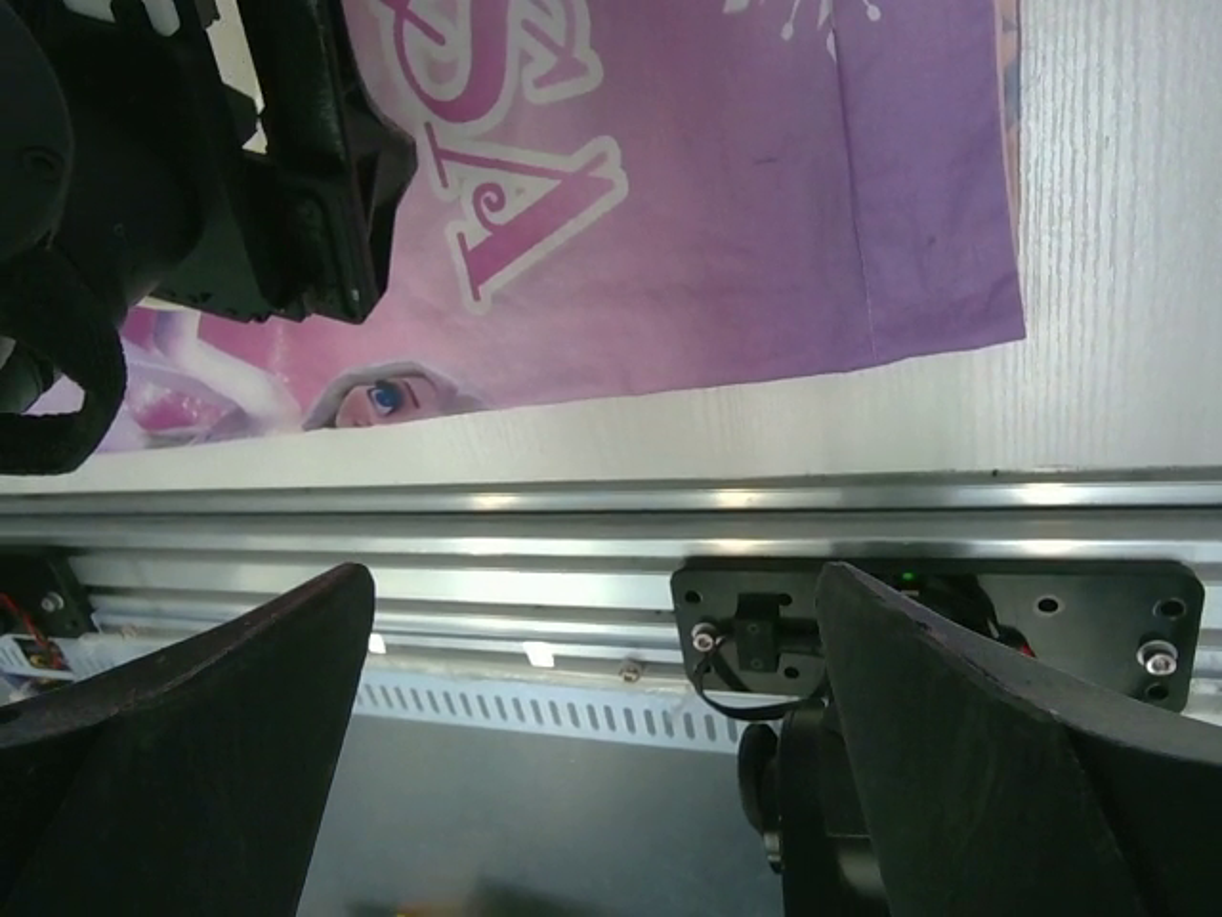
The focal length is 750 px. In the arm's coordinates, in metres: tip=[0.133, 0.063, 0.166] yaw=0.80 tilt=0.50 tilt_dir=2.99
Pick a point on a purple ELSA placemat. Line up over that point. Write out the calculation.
Purple ELSA placemat: pixel (711, 191)
Spot straight below the gripper: (720, 340)
Error right in the image: about -0.008 m
Error up in the image: about 0.052 m
Image right, in the arm's axes = (cos(yaw), sin(yaw)) = (cos(0.80), sin(0.80)) = (0.697, 0.717)
Image up, in the arm's axes = (-sin(yaw), cos(yaw)) = (-0.717, 0.697)
Move = error right * image right + error up * image up = -0.008 * (0.697, 0.717) + 0.052 * (-0.717, 0.697) = (-0.043, 0.031) m
New position = tip + move = (0.133, 0.063) + (-0.043, 0.031) = (0.090, 0.094) m
Length of the move = sqrt((-0.043)^2 + 0.031^2) = 0.053 m
Lined up already (within 0.02 m)? 0.053 >= 0.02, so no
